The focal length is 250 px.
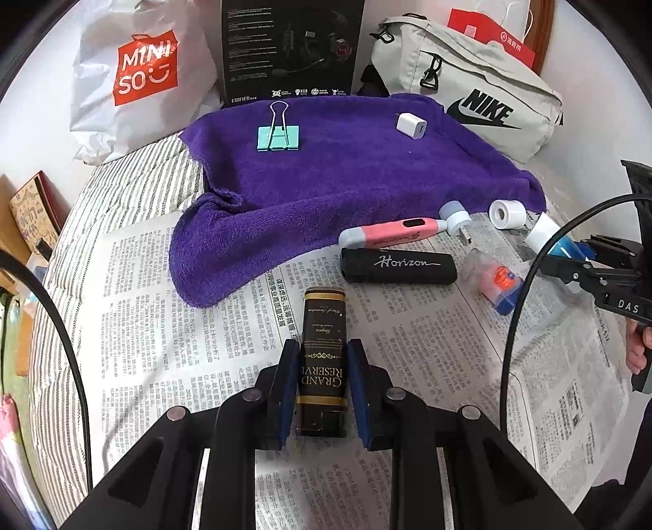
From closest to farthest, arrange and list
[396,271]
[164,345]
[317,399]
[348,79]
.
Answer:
[317,399], [164,345], [396,271], [348,79]

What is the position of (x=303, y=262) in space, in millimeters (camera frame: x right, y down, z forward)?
(-12, -13, 159)

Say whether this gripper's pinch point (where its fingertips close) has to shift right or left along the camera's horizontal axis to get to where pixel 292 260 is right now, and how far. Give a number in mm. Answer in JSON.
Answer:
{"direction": "left", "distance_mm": 19}

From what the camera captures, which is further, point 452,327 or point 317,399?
point 452,327

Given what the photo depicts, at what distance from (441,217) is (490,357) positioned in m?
0.112

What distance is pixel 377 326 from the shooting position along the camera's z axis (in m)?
0.138

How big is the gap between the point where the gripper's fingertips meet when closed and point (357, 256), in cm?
5.9

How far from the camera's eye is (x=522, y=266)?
17.5 centimetres

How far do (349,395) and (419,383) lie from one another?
39 mm

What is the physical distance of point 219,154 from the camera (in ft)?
0.619

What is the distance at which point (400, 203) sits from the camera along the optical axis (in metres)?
0.155

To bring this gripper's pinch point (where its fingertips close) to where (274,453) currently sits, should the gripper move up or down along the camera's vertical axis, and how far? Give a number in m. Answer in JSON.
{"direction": "down", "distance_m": 0.044}

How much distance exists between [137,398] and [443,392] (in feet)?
0.557

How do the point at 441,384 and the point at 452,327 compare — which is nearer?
the point at 441,384

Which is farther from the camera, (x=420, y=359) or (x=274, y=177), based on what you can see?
(x=274, y=177)

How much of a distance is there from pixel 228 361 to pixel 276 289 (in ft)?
0.167

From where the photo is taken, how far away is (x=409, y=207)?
0.160 metres

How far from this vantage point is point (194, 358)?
119 millimetres

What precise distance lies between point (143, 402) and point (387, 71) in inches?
20.79

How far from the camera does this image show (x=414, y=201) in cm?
15.8

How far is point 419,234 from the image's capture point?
0.168 m

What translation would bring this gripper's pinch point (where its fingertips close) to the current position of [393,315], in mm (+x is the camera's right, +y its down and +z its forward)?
(42, -16, 12)

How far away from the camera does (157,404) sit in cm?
10.2

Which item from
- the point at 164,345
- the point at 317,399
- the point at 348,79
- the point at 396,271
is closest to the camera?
the point at 317,399

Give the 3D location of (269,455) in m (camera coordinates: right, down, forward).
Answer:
(-0.025, 0.080, 0.095)

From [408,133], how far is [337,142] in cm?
10.5

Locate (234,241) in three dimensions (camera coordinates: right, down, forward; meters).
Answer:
(-0.047, -0.022, 0.125)
